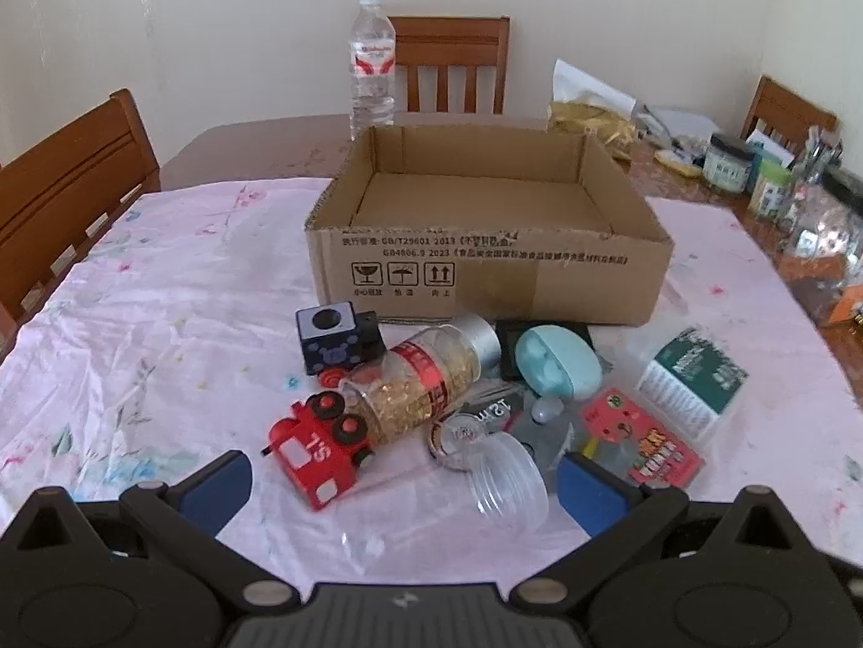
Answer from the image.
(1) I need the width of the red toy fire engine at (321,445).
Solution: It measures about 1.8 in.
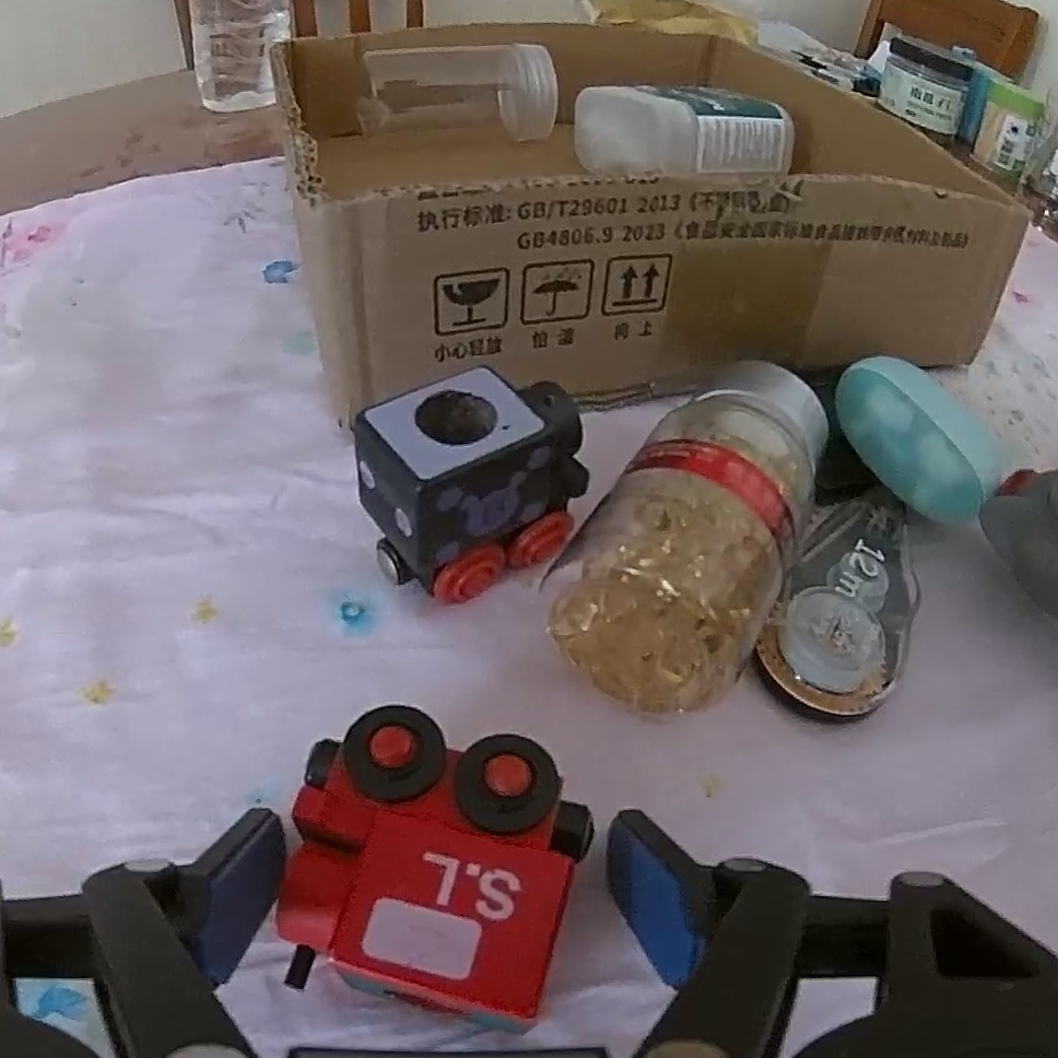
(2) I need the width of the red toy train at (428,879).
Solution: It measures about 1.8 in.
